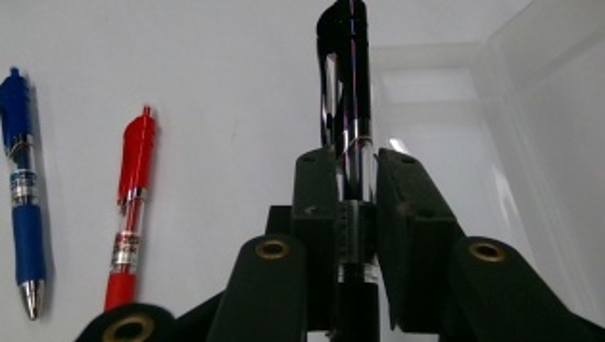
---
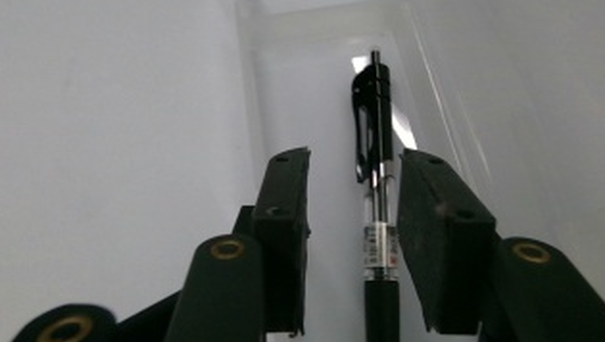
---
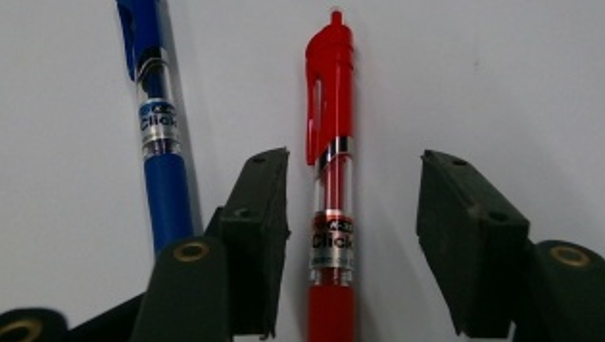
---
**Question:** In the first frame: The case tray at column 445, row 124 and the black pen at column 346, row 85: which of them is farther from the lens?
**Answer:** The case tray.

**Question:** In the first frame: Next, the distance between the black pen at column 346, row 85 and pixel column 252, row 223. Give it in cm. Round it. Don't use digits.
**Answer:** Thirteen centimetres.

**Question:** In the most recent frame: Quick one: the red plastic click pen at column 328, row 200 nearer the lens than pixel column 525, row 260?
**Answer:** Nope.

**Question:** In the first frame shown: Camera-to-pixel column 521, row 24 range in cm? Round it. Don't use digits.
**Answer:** Twenty-two centimetres.

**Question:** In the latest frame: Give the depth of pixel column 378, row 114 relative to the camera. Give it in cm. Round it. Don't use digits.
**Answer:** Fourteen centimetres.

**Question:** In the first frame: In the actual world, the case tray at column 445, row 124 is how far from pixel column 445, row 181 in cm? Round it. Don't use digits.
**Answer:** Four centimetres.

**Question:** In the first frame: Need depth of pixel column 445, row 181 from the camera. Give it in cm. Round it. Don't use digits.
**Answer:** Twenty-three centimetres.

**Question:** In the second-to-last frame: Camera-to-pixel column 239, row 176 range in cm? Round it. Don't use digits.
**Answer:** Seventeen centimetres.

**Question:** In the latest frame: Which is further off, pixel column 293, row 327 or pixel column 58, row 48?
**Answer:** Pixel column 58, row 48.

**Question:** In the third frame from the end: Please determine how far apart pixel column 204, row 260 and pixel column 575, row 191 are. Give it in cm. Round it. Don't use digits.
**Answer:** Eighteen centimetres.

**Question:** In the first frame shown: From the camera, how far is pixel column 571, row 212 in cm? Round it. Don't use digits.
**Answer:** Twenty centimetres.

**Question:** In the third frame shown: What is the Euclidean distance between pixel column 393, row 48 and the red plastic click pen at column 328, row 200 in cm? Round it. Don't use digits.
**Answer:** Six centimetres.

